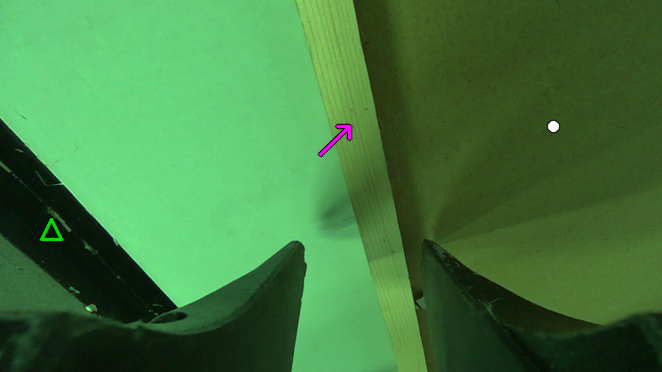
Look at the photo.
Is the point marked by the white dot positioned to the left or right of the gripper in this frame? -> Right.
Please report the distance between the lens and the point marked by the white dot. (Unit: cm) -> 12.9 centimetres.
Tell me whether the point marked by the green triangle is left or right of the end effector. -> Left.
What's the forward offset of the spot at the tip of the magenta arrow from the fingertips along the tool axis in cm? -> 0.8 centimetres.
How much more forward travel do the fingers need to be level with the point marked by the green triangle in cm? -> 0.7 centimetres.
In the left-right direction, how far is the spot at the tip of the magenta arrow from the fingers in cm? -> Left by 0.4 centimetres.
